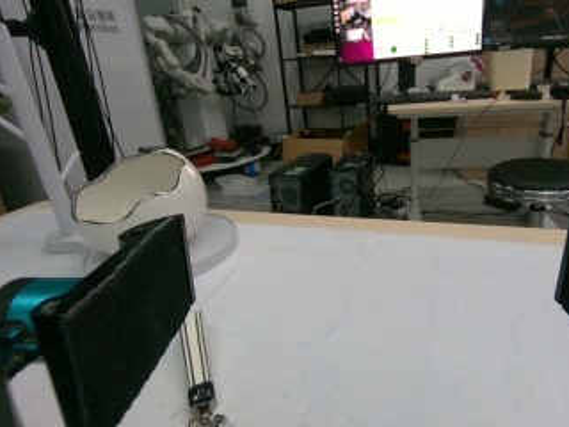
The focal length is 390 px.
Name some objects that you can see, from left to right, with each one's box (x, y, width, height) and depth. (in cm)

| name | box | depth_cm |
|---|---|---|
| white ceramic bowl | [71, 149, 135, 105] | 44.9 |
| white desk | [197, 146, 73, 27] | 284.3 |
| black computer tower | [268, 153, 65, 62] | 173.8 |
| black metal shelf | [274, 0, 99, 133] | 323.0 |
| cardboard box | [281, 117, 91, 48] | 257.2 |
| cardboard box | [297, 91, 28, 14] | 302.6 |
| cardboard box | [302, 41, 34, 14] | 308.0 |
| black computer tower | [331, 155, 44, 62] | 182.9 |
| computer monitor | [331, 0, 154, 64] | 160.2 |

